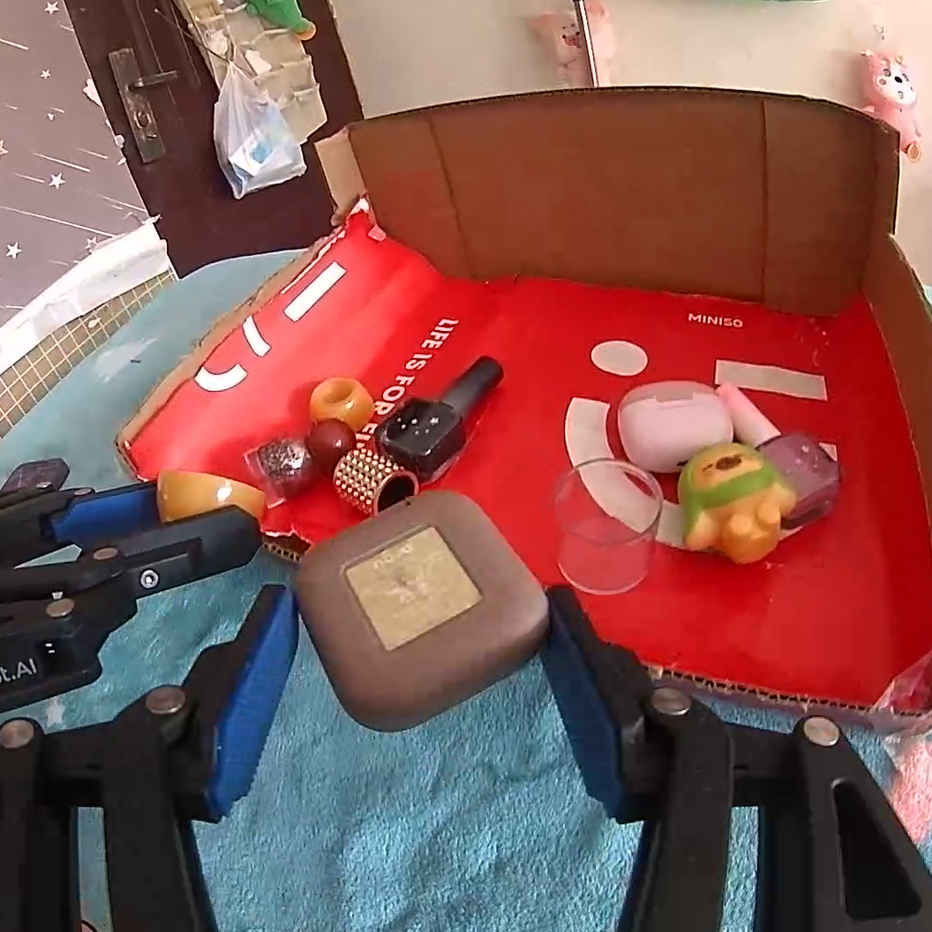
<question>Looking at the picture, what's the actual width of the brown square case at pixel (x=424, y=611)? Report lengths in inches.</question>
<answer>Roughly 1.9 inches</answer>
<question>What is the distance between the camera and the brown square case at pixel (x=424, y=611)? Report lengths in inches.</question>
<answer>Roughly 4.2 inches</answer>
